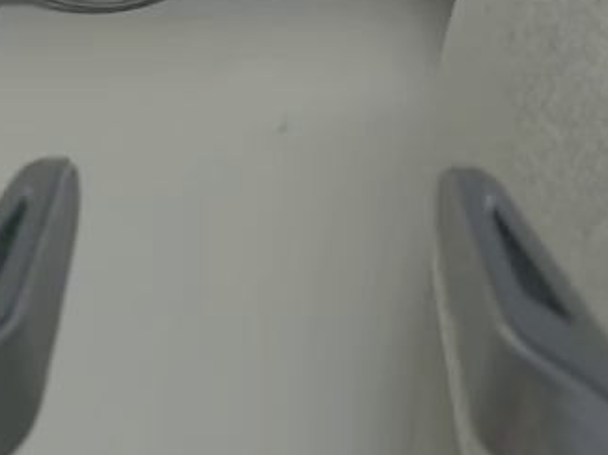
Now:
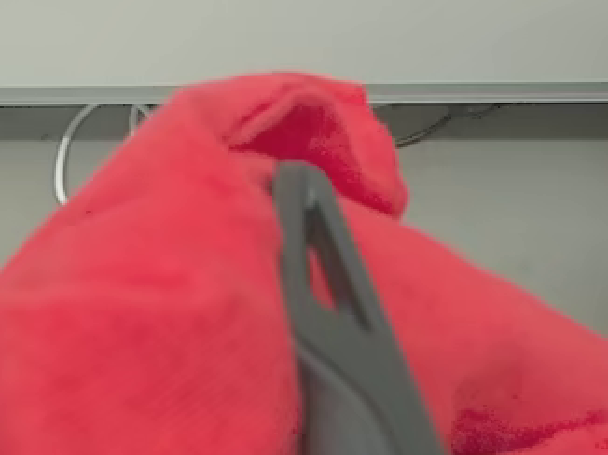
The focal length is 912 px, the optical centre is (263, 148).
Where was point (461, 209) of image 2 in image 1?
[200, 68]
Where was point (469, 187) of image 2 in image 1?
[220, 46]
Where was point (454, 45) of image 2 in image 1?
out of view
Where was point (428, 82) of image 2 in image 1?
out of view
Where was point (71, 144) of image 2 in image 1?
out of view
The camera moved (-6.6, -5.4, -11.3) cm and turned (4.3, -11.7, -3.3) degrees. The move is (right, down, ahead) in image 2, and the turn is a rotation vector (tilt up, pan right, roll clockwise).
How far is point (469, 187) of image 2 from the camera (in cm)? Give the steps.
In image 1: (220, 46)
Lens distortion: small
Corrected for the turn = (220, 46) rotated by (-4.3, 11.7, 3.3) degrees = (411, 117)
Parallax in y = 117 − 187 = -70 px
Pixels from centre = 117 − 148 = -31 px
Depth = (focal length × move down − pixels from centre × move ahead) ÷ parallax = (912 × (-5.4) − (-31) × (-11.3)) ÷ (-70) = (-4924.8 − 350.3) ÷ (-70) = -5275.1 ÷ (-70) = 75.4 cm
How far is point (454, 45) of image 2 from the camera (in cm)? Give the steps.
In image 1: out of view, so can't triangulate
Estimated depth ≈ 69.6 cm
